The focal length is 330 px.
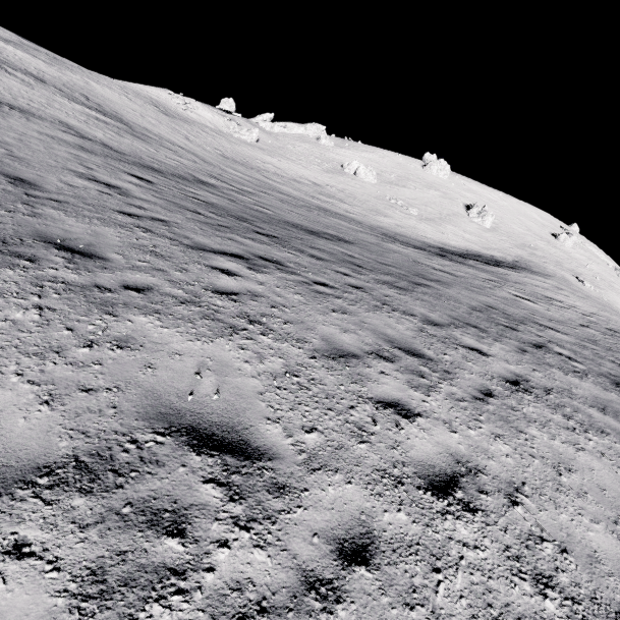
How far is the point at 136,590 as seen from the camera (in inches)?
71.9

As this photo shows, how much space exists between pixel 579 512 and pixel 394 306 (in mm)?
5133

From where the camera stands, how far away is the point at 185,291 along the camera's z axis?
5083 millimetres

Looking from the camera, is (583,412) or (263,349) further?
(583,412)

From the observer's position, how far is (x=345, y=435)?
3.47 metres

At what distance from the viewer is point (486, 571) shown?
2.67 m

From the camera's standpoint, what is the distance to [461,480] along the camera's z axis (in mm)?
3494

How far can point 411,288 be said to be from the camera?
35.2 feet

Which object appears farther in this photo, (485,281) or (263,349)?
(485,281)

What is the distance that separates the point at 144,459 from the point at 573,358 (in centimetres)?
1174

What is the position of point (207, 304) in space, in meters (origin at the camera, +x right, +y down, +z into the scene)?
(-1.54, -0.08, 4.93)

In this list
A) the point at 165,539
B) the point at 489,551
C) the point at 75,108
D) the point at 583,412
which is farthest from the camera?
the point at 75,108

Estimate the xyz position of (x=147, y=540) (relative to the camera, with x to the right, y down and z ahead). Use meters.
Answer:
(-1.00, 1.42, 2.05)

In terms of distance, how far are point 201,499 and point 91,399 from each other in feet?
4.17

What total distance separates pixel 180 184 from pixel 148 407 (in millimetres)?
13980

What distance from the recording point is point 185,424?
2882 millimetres

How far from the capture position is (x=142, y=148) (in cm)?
2035

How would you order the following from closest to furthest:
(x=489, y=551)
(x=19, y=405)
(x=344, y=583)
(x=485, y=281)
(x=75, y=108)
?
(x=344, y=583) → (x=19, y=405) → (x=489, y=551) → (x=485, y=281) → (x=75, y=108)

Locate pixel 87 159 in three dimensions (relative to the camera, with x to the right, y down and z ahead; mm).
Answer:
(-8210, -5574, 12099)

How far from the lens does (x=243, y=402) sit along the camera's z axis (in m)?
3.36

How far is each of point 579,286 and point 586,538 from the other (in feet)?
189

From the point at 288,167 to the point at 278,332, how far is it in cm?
5201

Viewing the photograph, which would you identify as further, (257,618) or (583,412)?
(583,412)
